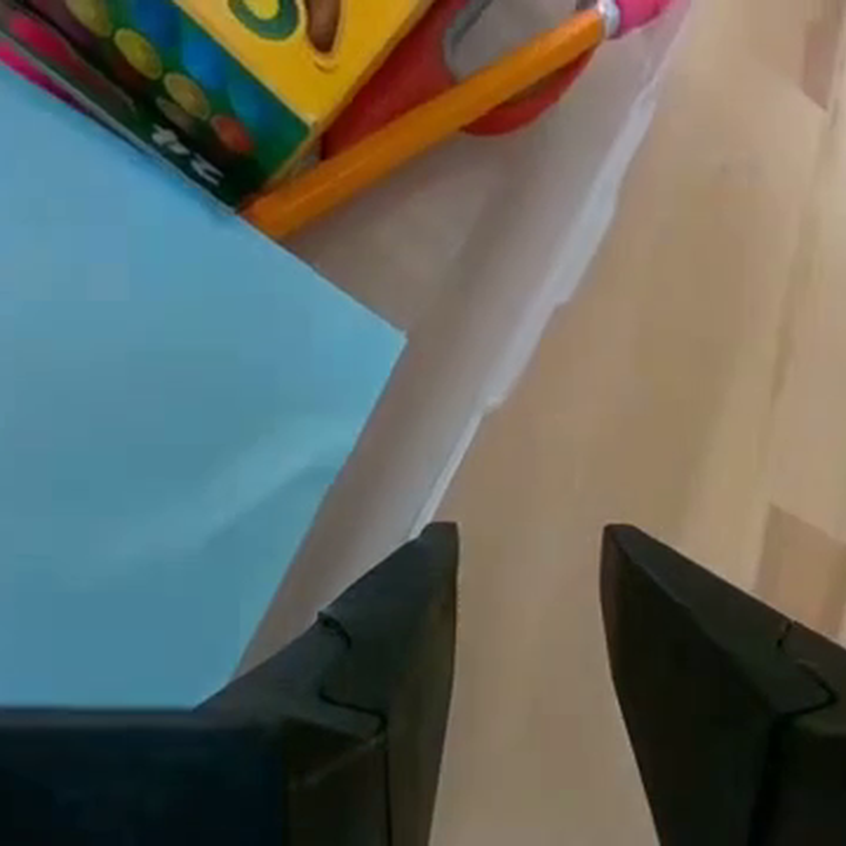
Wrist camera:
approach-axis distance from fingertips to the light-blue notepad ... 0.4 in
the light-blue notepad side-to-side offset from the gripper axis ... 2.8 in left
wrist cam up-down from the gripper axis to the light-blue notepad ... 0.9 in up
